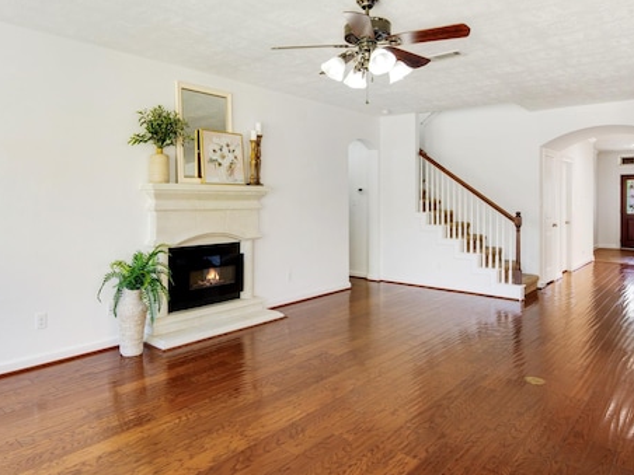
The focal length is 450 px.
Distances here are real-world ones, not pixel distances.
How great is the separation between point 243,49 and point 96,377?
2.96m

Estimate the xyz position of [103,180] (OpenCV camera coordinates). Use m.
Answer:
(-1.89, -0.51, 3.87)

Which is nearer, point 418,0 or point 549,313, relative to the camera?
point 418,0

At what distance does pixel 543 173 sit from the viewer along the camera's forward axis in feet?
23.4

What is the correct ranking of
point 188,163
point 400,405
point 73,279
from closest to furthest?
point 400,405
point 73,279
point 188,163

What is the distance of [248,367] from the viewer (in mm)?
3713

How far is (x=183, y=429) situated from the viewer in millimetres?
2713

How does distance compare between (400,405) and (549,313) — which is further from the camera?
(549,313)

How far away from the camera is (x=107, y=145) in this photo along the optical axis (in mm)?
3876

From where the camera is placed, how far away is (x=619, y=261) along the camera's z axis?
10211mm

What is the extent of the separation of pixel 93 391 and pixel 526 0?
4005 millimetres

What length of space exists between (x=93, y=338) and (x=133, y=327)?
0.42 m

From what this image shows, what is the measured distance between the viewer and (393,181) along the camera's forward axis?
7398 mm

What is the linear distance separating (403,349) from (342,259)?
2.65m

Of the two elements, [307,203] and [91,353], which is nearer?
[91,353]

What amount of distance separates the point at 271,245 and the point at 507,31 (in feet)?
10.9

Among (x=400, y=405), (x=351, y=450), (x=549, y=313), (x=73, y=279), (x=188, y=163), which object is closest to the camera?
(x=351, y=450)

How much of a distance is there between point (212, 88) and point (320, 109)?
186 centimetres

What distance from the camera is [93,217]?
3.82 metres

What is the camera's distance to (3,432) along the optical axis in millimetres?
2631

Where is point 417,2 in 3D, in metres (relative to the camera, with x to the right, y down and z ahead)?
(0.66, -1.56, 2.97)

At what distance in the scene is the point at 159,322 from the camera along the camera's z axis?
428cm

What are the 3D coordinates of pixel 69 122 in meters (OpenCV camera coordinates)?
(-2.07, -0.96, 3.62)
